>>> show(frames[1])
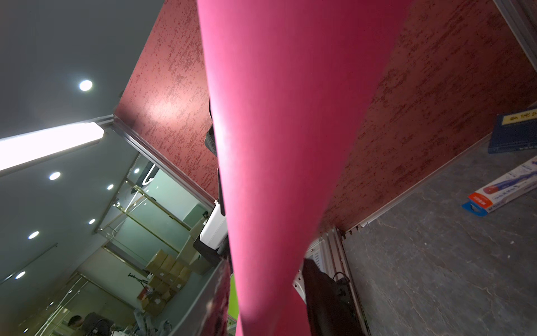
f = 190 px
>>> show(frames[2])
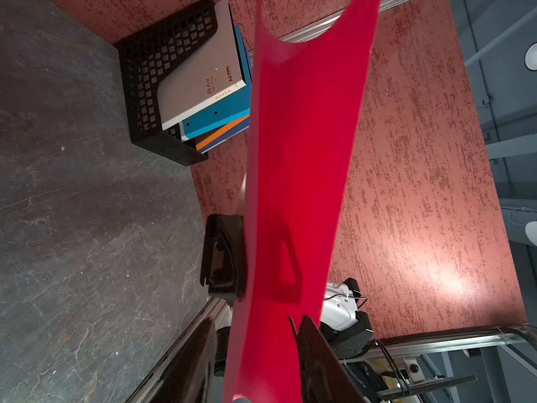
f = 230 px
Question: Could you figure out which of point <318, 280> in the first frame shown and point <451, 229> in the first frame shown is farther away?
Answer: point <451, 229> in the first frame shown

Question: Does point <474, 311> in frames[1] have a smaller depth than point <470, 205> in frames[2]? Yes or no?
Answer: yes

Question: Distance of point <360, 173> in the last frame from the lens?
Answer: 0.783 m

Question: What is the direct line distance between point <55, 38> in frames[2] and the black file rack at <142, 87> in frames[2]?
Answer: 0.174 m

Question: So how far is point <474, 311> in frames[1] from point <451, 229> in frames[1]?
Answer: 0.165 m

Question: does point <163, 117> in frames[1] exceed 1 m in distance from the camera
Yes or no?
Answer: no

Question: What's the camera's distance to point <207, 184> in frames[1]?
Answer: 0.784 m

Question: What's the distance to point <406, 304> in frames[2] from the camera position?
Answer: 0.788 m

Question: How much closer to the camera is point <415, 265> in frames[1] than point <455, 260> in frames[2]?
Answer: 0.290 m

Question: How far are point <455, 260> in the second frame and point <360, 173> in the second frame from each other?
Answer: 0.394 m

